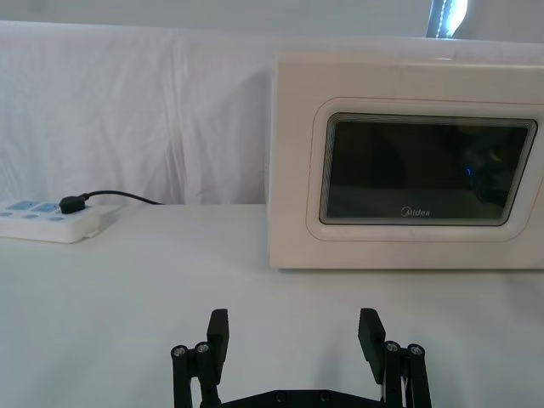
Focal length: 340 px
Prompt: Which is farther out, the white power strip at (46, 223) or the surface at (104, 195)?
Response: surface at (104, 195)

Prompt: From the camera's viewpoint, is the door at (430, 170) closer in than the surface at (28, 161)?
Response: yes

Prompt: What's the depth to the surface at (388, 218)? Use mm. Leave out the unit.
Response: 401

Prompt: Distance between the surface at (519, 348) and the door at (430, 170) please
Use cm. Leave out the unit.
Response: 19

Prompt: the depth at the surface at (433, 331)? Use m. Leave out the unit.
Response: 0.33

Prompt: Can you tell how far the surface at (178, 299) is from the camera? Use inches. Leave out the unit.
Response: 15

